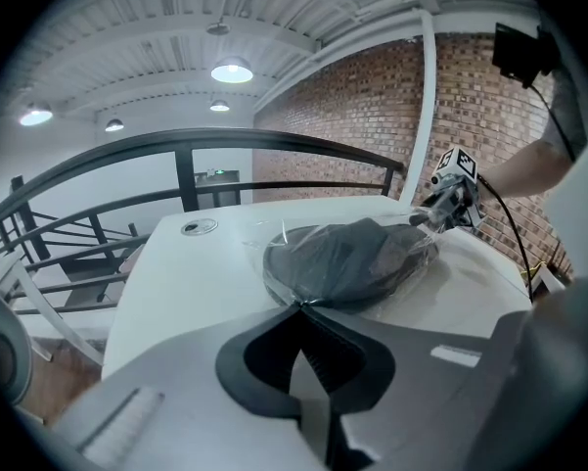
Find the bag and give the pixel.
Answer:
(301, 300)

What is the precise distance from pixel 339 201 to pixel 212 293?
1.352 feet

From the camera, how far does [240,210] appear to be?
0.32 m

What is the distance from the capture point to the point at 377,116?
3.733 feet

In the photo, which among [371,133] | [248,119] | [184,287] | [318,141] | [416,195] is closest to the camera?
[184,287]

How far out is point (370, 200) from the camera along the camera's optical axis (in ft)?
1.63

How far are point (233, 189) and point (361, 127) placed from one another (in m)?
1.61

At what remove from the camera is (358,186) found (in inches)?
37.24

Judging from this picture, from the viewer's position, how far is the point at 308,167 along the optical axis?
7.783ft

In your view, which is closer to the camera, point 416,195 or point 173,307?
point 173,307

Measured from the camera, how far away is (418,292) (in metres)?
0.14

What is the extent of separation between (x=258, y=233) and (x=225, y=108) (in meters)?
4.77

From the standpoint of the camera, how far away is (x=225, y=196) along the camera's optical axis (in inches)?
214.06

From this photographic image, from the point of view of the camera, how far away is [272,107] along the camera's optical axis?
3.17 meters

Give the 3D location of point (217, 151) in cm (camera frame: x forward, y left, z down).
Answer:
(448.1, 272.0, -298.2)

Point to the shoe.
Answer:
(353, 261)

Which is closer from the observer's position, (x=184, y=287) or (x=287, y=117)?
(x=184, y=287)

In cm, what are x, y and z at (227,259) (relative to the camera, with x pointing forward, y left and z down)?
(17.5, 8.4, 3.0)

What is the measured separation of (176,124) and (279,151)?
3733 mm
